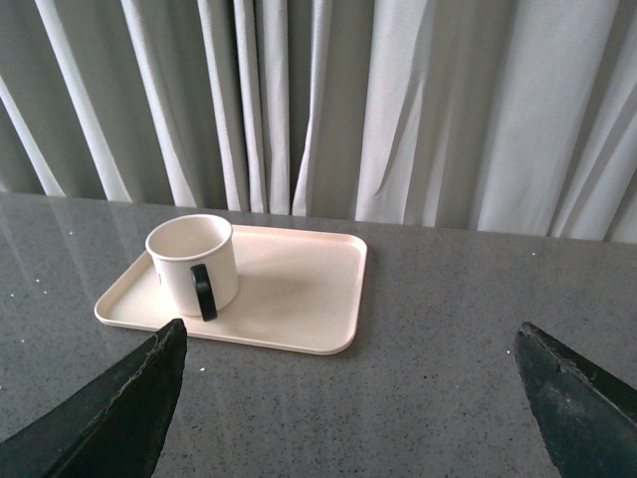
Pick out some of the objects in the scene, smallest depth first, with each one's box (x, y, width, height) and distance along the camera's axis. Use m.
white mug: [145, 214, 94, 107], 0.489 m
cream tray: [95, 225, 272, 130], 0.495 m
grey curtain: [0, 0, 637, 242], 0.499 m

